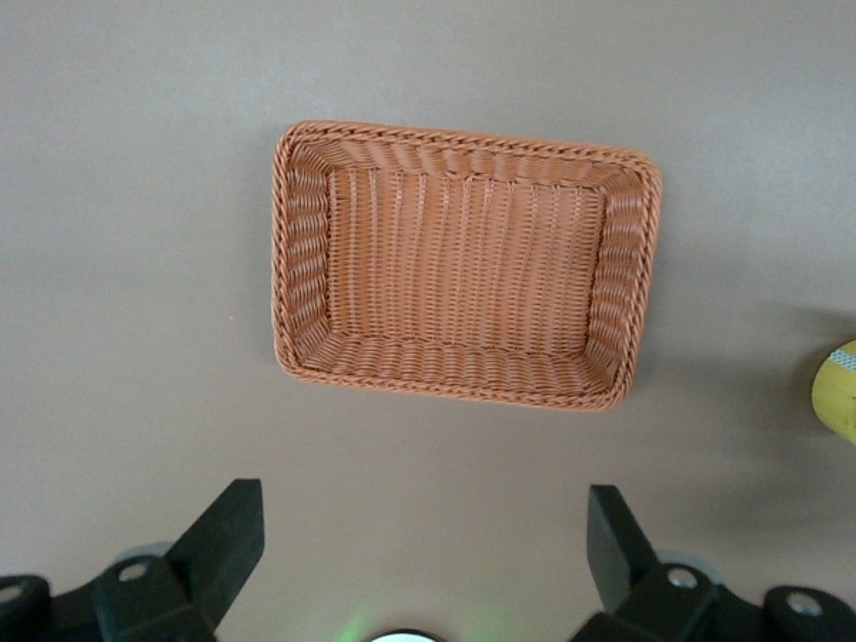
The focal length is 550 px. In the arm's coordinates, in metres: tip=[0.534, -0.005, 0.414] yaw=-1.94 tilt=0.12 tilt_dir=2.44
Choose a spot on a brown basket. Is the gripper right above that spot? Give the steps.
Brown basket: at (461, 264)
Where the gripper would land: (467, 284)
Error right in the picture ~ -0.005 m
Error up in the picture ~ 0.021 m
Picture right, in the arm's axes = (cos(yaw), sin(yaw)) = (cos(-1.94), sin(-1.94)) = (-0.361, -0.933)
Picture up, in the arm's axes = (-sin(yaw), cos(yaw)) = (0.933, -0.361)
Move = error right * picture right + error up * picture up = -0.005 * (-0.361, -0.933) + 0.021 * (0.933, -0.361) = (0.021, -0.003) m
Goal = tip + move = (0.534, -0.005) + (0.021, -0.003) = (0.555, -0.008) m
Length of the move = sqrt(0.021**2 + (-0.003)**2) = 0.021 m
Lined up (within 0.02 m)? 0.021 >= 0.02, so no
